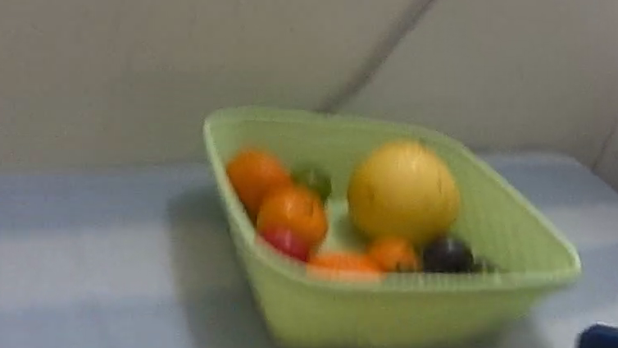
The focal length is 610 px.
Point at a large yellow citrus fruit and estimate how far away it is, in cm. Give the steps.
Location: (403, 190)
Opposite edges: (355, 224), (447, 167)
Size in pixels = √((447 − 355)² + (224 − 167)²) = 108 px
Physical size ≈ 6.3 cm
Depth = focal length × physical size / size in pixels = 610 × 6.3 / 108 = 35.6 cm
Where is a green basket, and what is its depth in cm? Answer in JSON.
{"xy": [403, 312], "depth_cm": 26.1}
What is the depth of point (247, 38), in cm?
38.2
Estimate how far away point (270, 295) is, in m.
0.257
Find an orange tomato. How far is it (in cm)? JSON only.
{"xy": [252, 171], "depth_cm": 34.0}
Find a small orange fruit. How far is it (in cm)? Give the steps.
Location: (293, 208)
Opposite edges: (261, 203), (327, 224)
Size in pixels = √((327 − 261)² + (224 − 203)²) = 69 px
Physical size ≈ 3.6 cm
Depth = focal length × physical size / size in pixels = 610 × 3.6 / 69 = 31.8 cm
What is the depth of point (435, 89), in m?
0.485
